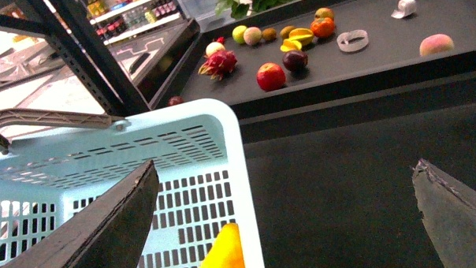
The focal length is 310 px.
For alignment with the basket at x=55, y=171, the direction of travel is left.
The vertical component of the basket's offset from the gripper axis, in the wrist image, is 23.5 cm down.
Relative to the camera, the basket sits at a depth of 43.0 cm.
